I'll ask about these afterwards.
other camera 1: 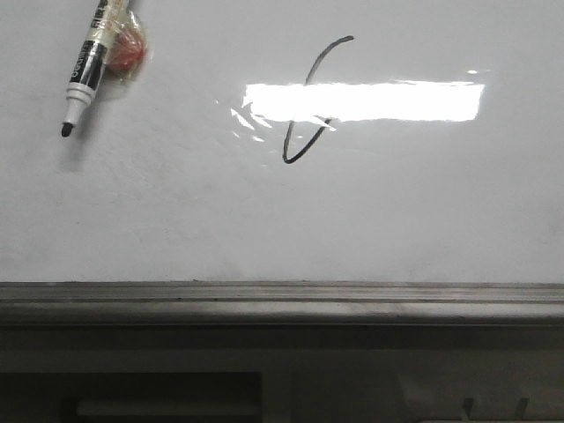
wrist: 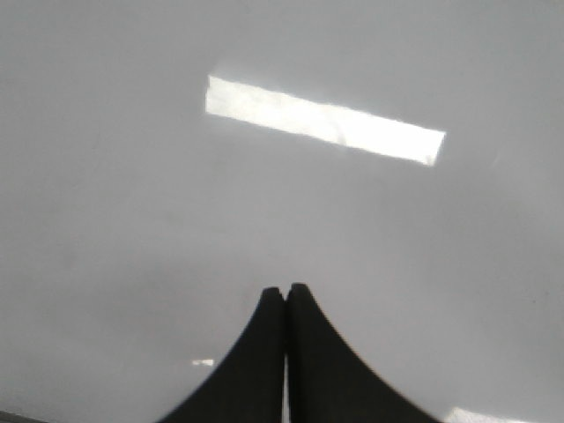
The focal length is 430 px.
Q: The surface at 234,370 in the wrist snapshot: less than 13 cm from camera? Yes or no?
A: Yes.
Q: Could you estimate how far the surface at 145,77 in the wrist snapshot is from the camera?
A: Approximately 21.0 cm.
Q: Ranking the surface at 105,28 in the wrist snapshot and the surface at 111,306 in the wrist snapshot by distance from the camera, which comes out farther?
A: The surface at 105,28 in the wrist snapshot.
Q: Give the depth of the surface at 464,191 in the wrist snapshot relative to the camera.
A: Approximately 20.3 cm.
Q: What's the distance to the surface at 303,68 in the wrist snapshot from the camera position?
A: Approximately 21.6 cm.
